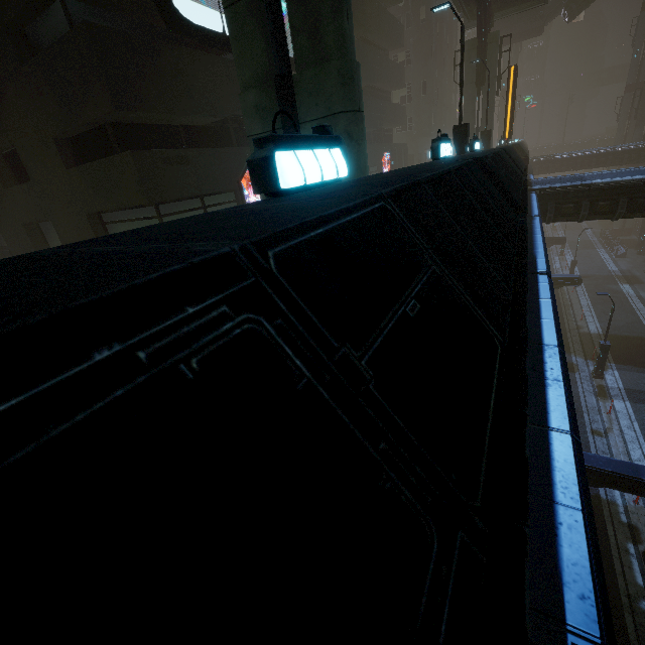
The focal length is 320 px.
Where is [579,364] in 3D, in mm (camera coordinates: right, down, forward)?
(17503, 2843, 21922)

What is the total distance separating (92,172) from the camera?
10852 mm

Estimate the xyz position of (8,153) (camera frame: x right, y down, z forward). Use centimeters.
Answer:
(-1377, -740, 1414)

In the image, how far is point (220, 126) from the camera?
1388cm

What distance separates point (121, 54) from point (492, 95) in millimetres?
24914

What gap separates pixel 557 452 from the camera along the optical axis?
260 cm

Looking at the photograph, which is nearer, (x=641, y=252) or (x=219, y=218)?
(x=219, y=218)

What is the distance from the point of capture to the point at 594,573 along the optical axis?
187 cm

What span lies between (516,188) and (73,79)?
1224cm

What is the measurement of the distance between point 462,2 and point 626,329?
26416mm

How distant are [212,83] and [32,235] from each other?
11.5m

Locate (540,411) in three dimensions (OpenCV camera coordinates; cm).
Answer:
(203, 83, 300)

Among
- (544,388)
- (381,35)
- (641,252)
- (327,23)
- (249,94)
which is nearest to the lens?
(544,388)

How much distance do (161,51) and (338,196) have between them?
12552 mm

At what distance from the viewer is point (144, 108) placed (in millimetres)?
9789

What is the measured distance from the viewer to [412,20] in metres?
32.3

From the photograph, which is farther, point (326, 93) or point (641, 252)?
point (641, 252)

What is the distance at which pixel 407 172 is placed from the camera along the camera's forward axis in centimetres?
310

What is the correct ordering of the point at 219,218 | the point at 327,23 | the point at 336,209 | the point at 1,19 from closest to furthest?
the point at 336,209 → the point at 219,218 → the point at 327,23 → the point at 1,19

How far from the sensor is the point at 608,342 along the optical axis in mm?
19531

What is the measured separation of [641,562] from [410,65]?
42242mm

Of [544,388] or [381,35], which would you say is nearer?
[544,388]

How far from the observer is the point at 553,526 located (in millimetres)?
2105
